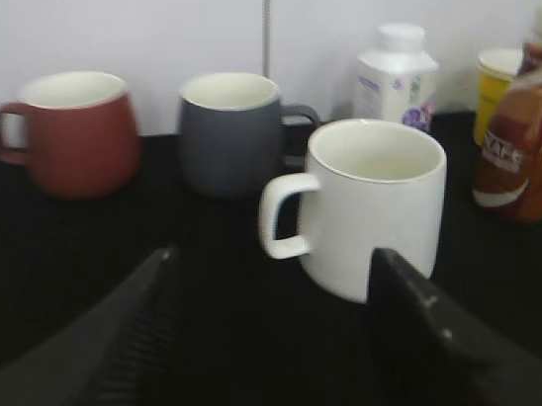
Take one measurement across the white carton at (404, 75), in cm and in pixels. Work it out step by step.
Actual span ~ 6.9 cm
Opposite edges: (356, 67), (435, 81)
Span in pixels = sqrt((435 - 356)**2 + (81 - 67)**2) = 80 px
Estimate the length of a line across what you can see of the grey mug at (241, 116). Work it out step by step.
Actual span ~ 10.9 cm
Opposite edges: (188, 182), (270, 81)
Span in pixels = sqrt((270 - 188)**2 + (182 - 81)**2) = 130 px
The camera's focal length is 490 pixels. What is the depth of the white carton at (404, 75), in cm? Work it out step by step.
Depth = focal length * actual span / span in pixels = 490 * 6.9 / 80 = 42.3 cm
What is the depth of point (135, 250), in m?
0.335
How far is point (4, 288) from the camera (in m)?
0.304
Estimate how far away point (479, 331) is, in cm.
8.0
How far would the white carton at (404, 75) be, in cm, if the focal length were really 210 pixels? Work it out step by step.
Depth = focal length * actual span / span in pixels = 210 * 6.9 / 80 = 18.1 cm
